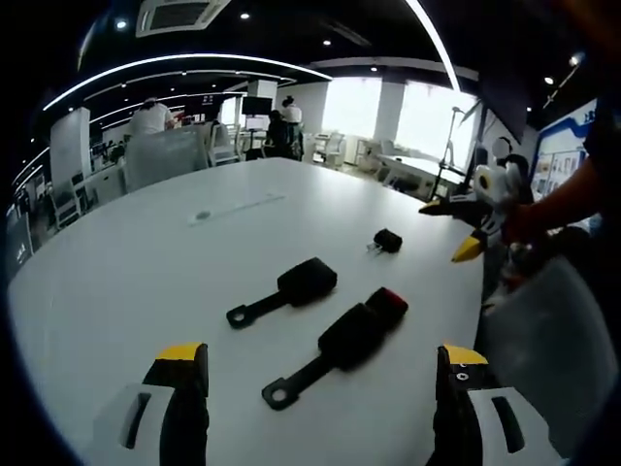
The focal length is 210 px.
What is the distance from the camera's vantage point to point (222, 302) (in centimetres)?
24.4

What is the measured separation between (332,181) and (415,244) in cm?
44.6

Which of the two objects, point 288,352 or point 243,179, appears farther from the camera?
point 243,179

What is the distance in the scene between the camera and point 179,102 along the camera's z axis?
4038mm

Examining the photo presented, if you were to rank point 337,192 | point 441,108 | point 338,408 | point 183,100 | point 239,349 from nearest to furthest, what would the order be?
point 338,408
point 239,349
point 337,192
point 441,108
point 183,100

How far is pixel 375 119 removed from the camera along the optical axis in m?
4.12

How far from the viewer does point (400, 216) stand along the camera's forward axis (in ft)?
1.80

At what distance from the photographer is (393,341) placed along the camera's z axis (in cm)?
22.5

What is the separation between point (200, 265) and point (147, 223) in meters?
0.27

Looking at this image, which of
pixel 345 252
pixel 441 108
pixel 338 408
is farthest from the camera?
pixel 441 108

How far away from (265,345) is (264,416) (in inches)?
3.34

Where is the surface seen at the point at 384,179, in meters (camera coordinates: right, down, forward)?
(0.810, -0.854, 2.385)

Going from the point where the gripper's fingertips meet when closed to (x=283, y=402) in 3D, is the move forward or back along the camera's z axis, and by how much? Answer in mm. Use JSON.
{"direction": "forward", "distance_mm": 37}

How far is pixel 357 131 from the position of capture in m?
4.50

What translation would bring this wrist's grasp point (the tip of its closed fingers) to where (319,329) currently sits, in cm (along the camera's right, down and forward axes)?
(-0.4, 4.1, 11.7)

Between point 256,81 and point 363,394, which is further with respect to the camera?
point 256,81

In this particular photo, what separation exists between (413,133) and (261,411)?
4.98 metres

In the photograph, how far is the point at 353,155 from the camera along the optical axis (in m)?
4.77

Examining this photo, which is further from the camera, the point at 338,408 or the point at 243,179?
the point at 243,179

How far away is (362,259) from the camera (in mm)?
360

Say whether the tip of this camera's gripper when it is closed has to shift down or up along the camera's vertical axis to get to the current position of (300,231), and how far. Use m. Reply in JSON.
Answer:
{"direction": "up", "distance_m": 0.090}

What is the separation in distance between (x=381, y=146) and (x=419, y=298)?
274.6 cm

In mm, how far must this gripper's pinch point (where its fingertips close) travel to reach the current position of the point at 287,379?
101

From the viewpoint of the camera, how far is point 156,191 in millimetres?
557

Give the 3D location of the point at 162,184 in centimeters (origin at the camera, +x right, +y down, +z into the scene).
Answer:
(-64.2, -25.3, 62.2)

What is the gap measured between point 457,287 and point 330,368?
0.28m

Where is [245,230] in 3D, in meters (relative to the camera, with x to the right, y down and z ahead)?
(-0.153, -0.033, 0.395)
